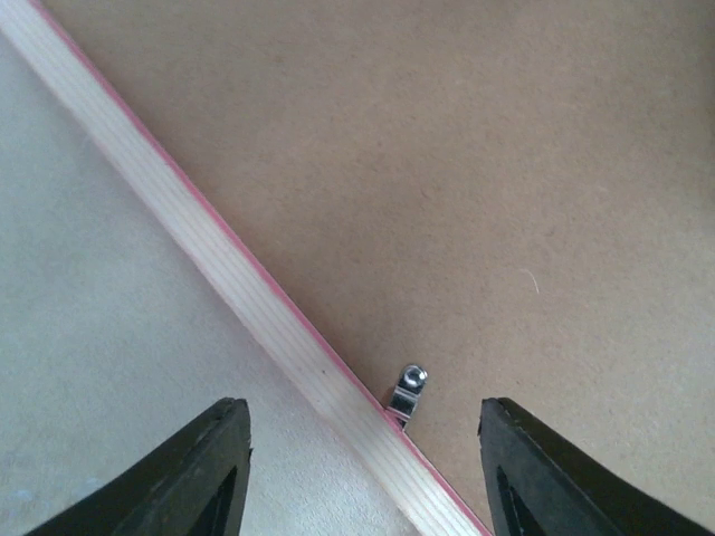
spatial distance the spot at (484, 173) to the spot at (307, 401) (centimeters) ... 10
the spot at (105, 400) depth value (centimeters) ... 16
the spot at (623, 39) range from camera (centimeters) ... 13
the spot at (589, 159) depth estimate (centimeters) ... 13
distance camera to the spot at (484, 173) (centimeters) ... 14
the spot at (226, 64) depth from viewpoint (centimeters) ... 15
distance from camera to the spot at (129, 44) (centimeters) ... 15
